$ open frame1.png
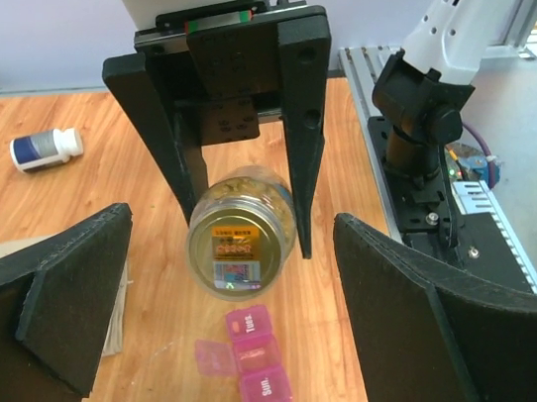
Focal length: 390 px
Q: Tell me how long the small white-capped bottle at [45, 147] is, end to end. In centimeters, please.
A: 9.4
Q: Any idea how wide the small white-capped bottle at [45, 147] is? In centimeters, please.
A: 4.7
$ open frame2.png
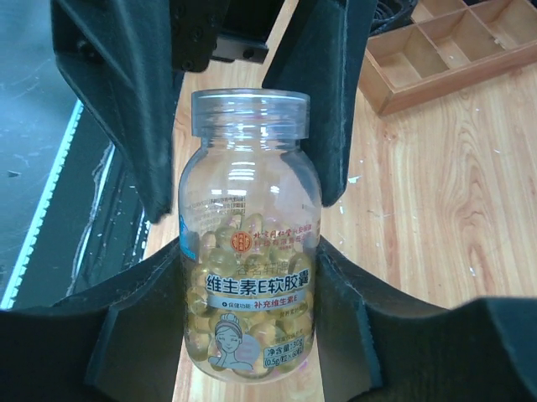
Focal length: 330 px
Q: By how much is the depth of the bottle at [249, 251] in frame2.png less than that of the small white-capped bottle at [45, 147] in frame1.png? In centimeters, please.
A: 43.0
